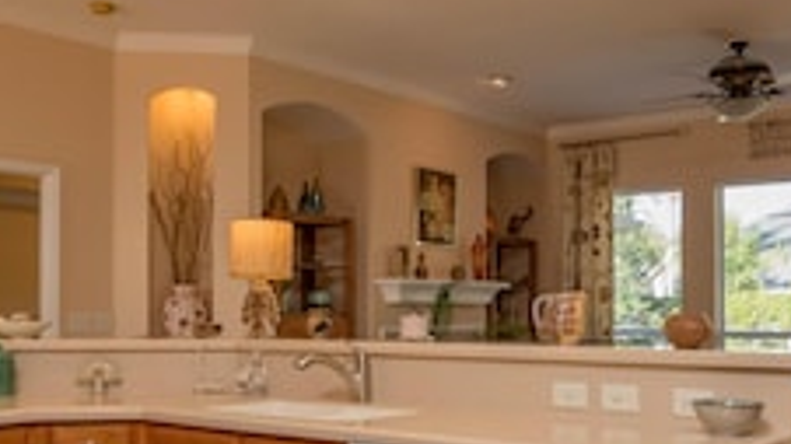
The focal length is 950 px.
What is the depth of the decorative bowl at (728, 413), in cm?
241.6
